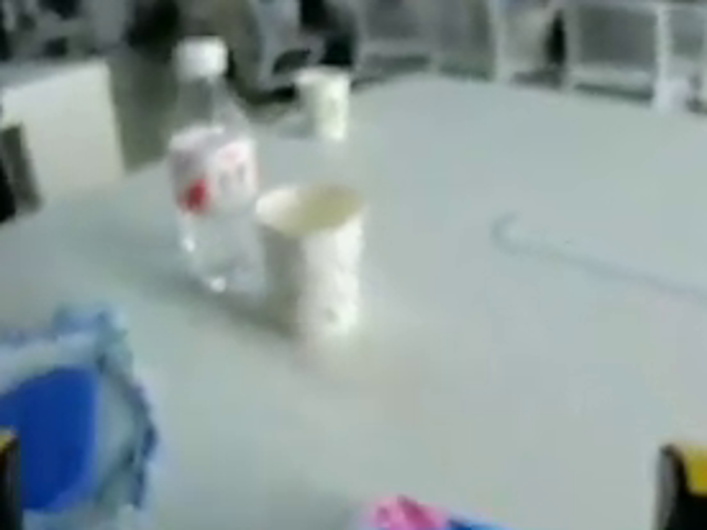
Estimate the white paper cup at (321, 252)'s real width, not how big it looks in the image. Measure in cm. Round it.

6 cm

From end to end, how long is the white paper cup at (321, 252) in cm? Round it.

10 cm

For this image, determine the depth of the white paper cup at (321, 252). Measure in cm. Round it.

30 cm

